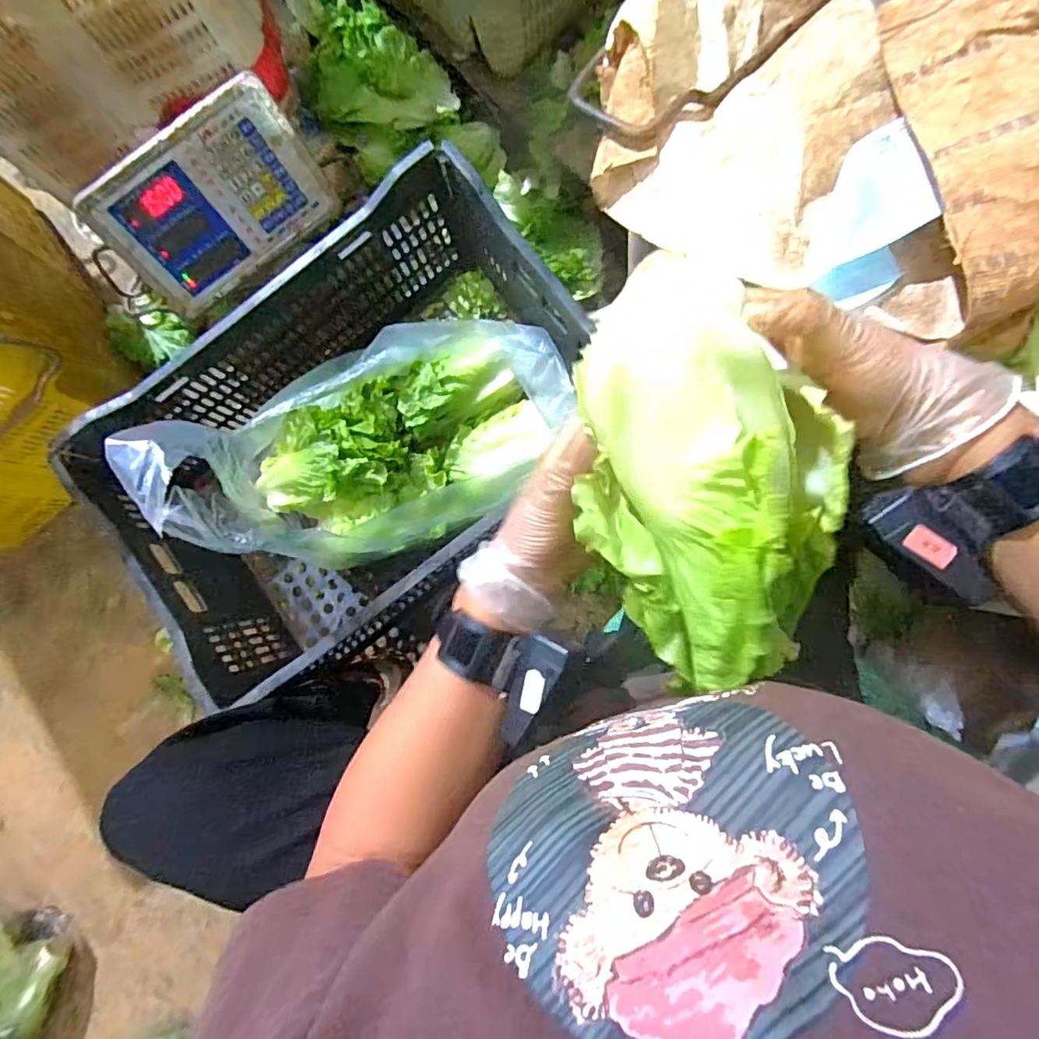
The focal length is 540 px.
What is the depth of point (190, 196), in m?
0.60
